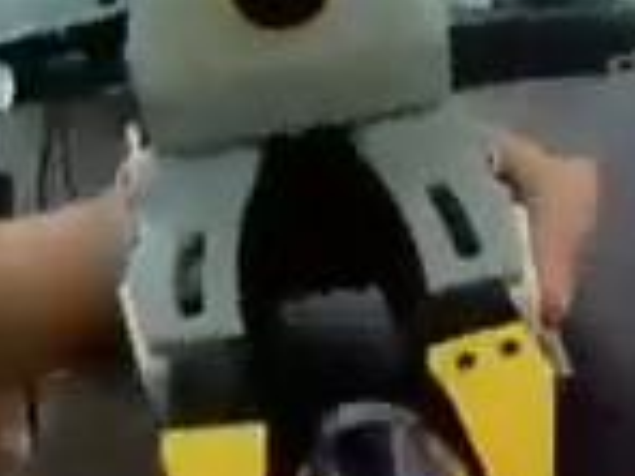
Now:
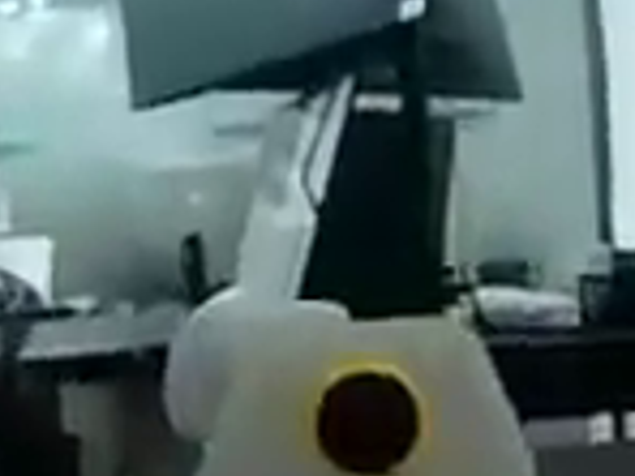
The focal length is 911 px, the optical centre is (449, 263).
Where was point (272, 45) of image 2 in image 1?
out of view
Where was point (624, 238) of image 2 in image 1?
out of view
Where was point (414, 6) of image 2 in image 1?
out of view
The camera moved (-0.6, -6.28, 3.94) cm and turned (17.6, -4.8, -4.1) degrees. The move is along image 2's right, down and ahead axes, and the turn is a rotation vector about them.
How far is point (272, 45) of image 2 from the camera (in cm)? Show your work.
In image 1: out of view, so can't triangulate
Depth by eye ≈ 86.3 cm
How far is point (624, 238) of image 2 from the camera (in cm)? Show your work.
In image 1: out of view, so can't triangulate
Depth by eye ≈ 256.9 cm
